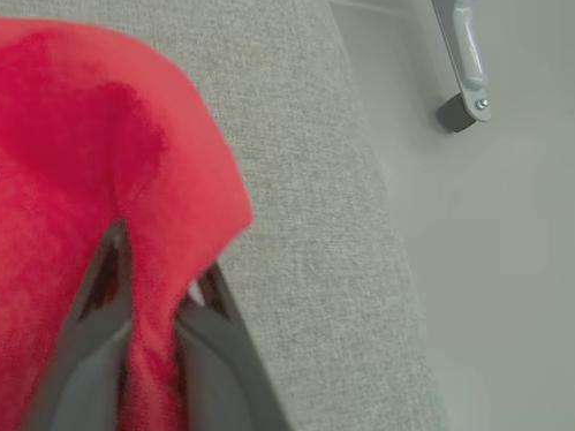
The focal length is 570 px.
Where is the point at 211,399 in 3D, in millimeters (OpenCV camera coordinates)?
(-10, 23, 73)

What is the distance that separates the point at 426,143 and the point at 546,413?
0.326 metres

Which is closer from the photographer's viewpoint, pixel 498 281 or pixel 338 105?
pixel 338 105

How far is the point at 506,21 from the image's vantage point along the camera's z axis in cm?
94.5

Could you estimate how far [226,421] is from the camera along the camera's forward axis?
0.070 metres

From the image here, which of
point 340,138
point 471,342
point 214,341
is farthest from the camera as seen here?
point 471,342

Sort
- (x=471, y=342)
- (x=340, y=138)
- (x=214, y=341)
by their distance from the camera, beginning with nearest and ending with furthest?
(x=214, y=341)
(x=340, y=138)
(x=471, y=342)

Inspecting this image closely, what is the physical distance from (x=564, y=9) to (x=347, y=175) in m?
0.986

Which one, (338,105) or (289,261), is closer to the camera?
(289,261)

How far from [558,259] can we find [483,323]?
0.578 ft

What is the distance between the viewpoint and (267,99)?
200mm

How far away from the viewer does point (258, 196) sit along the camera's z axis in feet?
0.594

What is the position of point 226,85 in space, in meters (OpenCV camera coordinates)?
(-0.020, -0.043, 0.190)

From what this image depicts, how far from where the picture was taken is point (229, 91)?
0.624 feet

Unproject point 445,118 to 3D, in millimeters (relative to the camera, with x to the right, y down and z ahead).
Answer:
(192, -124, 788)

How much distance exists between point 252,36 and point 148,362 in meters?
0.152

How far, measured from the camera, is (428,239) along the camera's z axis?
707mm

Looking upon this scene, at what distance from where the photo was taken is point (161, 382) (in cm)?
8.2

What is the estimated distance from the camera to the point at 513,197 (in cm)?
81.9

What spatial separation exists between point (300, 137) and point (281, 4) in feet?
0.200

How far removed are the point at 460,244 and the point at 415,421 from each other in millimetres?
565

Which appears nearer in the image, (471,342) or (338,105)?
(338,105)

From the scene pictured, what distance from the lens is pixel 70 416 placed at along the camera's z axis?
0.063 meters
